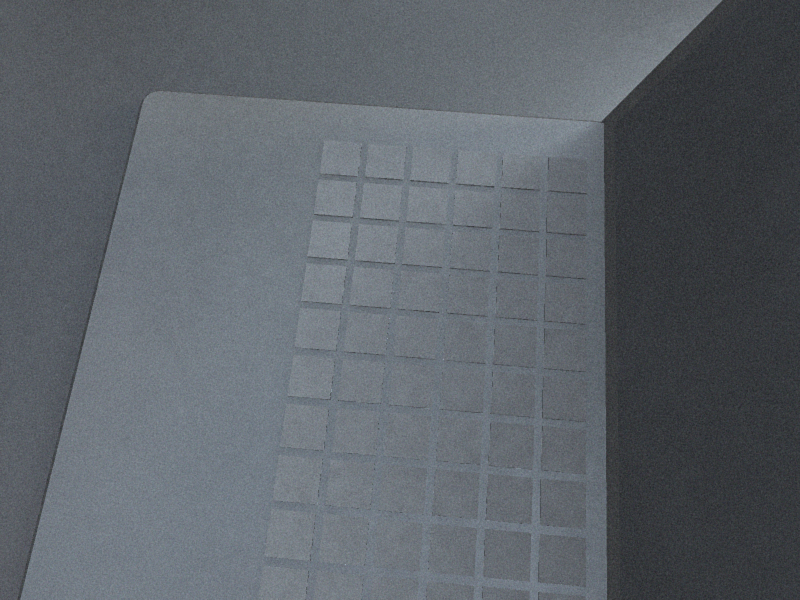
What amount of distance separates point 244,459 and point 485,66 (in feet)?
0.675

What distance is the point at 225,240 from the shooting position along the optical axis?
301 mm

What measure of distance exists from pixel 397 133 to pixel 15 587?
228 millimetres

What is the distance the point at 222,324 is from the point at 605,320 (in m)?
0.149

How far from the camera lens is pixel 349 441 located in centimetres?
27.2

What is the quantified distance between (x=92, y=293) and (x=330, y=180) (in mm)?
109

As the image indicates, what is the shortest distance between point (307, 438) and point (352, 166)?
11.5cm

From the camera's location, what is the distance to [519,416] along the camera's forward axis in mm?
275

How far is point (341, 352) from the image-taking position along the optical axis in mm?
284

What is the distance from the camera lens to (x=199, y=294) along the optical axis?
0.962 ft

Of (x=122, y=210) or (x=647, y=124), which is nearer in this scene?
(x=647, y=124)

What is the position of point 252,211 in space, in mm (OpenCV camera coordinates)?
(-61, -36, 306)

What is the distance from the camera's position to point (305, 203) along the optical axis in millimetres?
307

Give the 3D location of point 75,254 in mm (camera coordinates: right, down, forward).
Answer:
(-136, -19, 313)

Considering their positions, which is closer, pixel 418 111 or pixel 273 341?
pixel 273 341

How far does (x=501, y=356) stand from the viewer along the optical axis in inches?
11.12

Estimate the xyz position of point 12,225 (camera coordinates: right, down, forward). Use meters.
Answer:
(-0.166, -0.032, 0.318)

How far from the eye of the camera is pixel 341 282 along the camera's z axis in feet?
0.962

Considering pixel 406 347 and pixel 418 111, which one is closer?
pixel 406 347

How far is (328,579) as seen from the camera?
0.255 metres

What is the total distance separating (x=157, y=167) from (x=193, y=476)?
0.428 ft
